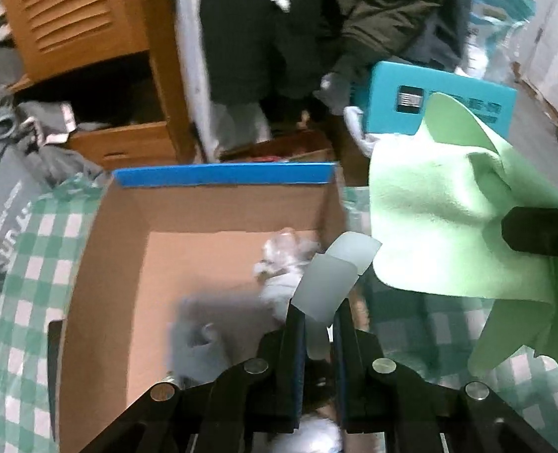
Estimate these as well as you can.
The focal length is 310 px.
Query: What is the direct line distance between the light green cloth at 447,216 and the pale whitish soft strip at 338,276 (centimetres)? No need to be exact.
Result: 5
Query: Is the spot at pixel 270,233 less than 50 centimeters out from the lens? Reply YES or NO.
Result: YES
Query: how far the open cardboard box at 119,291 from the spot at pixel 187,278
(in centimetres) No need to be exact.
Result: 8
